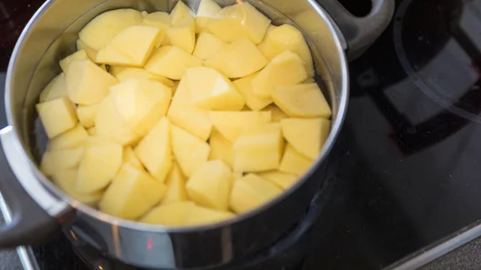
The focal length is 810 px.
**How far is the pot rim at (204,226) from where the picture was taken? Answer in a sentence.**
The distance from the camera to the pot rim at (204,226) is 45.8 centimetres.

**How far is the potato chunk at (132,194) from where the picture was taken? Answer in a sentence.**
The distance from the camera to the potato chunk at (132,194) is 51.4 centimetres.

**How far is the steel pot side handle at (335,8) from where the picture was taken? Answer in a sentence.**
The distance from the camera to the steel pot side handle at (335,8) is 56.1 centimetres.

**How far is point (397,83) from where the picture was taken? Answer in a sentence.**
The distance from the camera to point (397,83) is 62.2 centimetres.

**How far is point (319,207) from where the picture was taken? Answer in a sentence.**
The distance from the camera to point (319,207) is 56.5 centimetres.

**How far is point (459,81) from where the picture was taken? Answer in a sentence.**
The distance from the camera to point (459,81) is 62.4 centimetres.

